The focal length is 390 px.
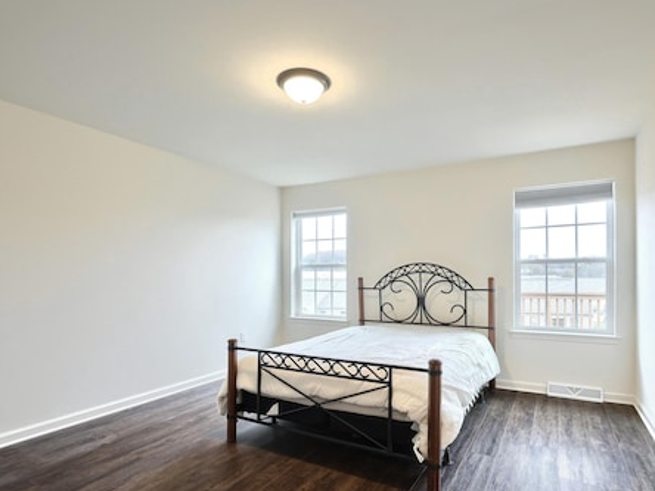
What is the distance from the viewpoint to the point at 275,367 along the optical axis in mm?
2596

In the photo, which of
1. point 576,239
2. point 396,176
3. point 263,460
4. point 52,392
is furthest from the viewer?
point 396,176

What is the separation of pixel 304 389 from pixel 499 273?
8.18 feet

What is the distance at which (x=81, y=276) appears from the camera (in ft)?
10.7

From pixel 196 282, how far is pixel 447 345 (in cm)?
267

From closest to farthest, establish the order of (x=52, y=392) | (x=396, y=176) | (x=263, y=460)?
1. (x=263, y=460)
2. (x=52, y=392)
3. (x=396, y=176)

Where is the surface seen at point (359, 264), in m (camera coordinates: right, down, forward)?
(0.42, 0.25, 4.79)

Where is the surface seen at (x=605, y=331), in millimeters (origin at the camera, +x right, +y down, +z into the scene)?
(2626, 810, 3415)

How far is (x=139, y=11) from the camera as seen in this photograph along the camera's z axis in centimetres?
192

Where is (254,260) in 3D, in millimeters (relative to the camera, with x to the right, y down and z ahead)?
(-898, 203, 4926)

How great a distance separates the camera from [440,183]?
429 cm

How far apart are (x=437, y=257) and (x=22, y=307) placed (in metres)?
3.69

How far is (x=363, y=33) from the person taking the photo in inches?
79.5

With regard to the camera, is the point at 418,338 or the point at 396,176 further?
the point at 396,176

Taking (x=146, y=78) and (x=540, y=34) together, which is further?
(x=146, y=78)

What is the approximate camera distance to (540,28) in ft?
6.33

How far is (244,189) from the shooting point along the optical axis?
4.87m

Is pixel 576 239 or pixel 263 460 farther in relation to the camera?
pixel 576 239

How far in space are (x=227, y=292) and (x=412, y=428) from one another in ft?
9.68

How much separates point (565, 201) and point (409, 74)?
232 centimetres

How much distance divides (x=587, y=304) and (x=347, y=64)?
3136 millimetres

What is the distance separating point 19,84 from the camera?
2.66 metres

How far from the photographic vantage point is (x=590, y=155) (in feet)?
11.6
